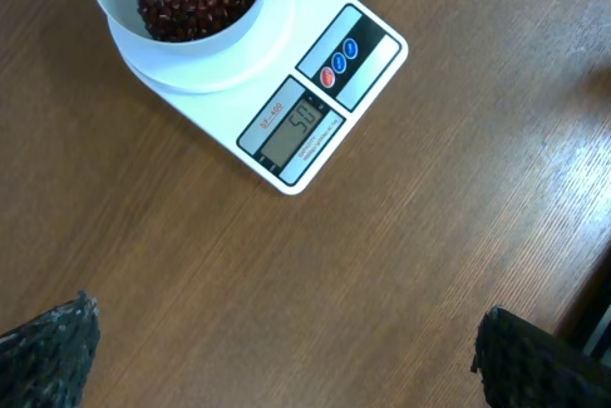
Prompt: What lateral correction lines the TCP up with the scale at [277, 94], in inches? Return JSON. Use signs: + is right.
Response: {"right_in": -0.5}

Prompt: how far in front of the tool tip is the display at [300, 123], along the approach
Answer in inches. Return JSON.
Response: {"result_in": 9.0}

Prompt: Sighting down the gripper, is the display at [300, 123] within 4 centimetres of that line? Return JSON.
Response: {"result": true}

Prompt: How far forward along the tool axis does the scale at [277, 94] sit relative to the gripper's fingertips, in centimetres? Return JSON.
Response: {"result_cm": 23.9}

